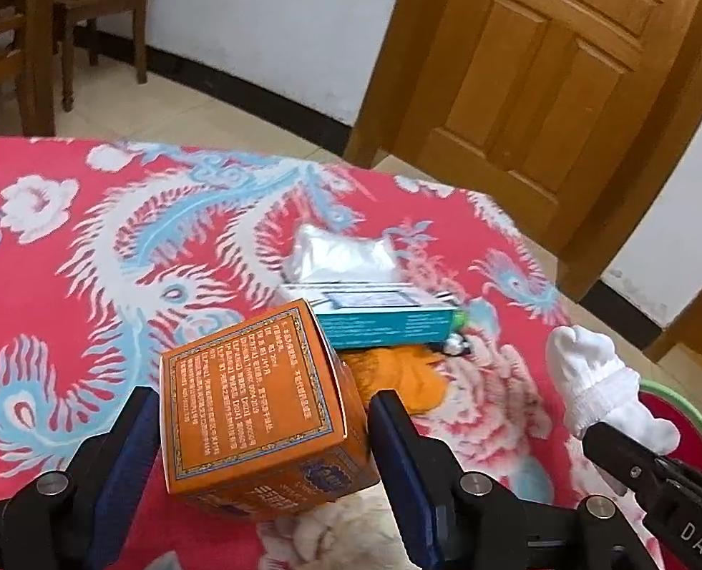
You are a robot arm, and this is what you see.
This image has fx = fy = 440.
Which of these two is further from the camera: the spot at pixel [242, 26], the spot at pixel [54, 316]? spot at pixel [242, 26]
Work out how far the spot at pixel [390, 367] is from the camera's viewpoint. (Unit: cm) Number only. 22.2
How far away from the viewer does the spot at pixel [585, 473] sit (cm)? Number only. 24.6
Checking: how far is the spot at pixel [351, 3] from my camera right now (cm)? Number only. 122.2
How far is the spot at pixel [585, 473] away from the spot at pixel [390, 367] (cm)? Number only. 16.4
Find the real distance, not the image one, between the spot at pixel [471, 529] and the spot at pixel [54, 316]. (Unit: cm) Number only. 22.1
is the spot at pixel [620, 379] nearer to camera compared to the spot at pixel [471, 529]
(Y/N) N
